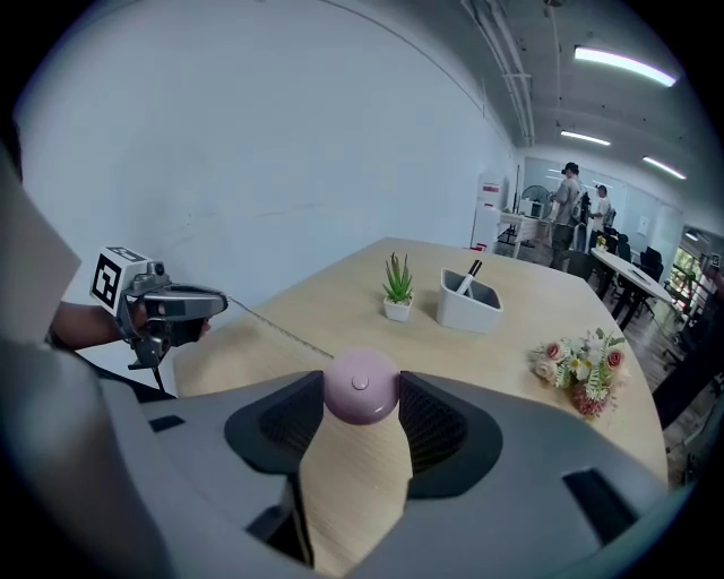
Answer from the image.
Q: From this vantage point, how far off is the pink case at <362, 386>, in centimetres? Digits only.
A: 10.5
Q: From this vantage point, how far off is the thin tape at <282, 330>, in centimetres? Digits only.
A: 34.6
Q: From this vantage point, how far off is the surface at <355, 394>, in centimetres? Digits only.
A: 10.4
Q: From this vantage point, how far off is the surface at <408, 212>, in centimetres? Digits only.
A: 106.4
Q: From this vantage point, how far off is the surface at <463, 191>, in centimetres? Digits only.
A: 153.9
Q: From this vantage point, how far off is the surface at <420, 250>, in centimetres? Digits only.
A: 71.6
